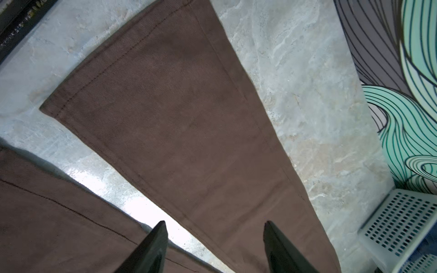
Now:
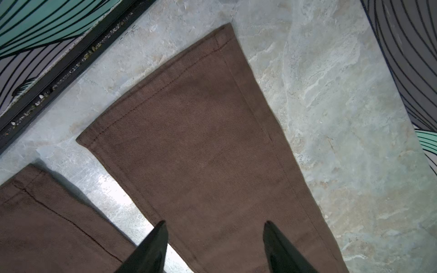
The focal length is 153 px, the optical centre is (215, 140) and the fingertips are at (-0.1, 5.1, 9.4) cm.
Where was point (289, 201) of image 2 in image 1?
[264, 155]
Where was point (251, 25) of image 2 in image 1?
out of view
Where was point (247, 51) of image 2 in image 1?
[217, 7]
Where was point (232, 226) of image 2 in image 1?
[216, 183]
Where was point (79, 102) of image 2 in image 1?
[35, 66]
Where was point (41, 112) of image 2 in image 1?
out of view
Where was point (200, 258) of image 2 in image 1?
[190, 215]
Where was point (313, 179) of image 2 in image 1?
[284, 134]
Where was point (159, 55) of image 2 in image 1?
[124, 9]
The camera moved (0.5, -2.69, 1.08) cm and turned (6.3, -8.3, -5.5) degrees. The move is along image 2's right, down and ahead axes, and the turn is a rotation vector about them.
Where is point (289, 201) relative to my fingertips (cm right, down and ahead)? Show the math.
In image 1: (264, 155)
Lens distortion: small, but non-square pixels can throw off triangulation
Estimated depth ~ 25.0 cm
Right of the camera ~ 12.1 cm
Down from the camera ~ 9.3 cm
From the fingertips = (right, down, depth) - fingertips = (12.1, 9.3, 25.0) - (-0.1, 5.1, 9.4) = (12.2, 4.2, 15.6) cm
Is that point where the fingertips would close? no
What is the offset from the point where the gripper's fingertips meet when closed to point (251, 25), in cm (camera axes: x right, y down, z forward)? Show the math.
In image 1: out of view, so can't triangulate
Estimated depth ~ 19.3 cm
Right of the camera ~ 4.6 cm
Down from the camera ~ -13.6 cm
From the fingertips = (right, down, depth) - fingertips = (4.6, -13.6, 19.3) - (-0.1, 5.1, 9.4) = (4.7, -18.7, 9.9) cm
Is that point where the fingertips would close? no
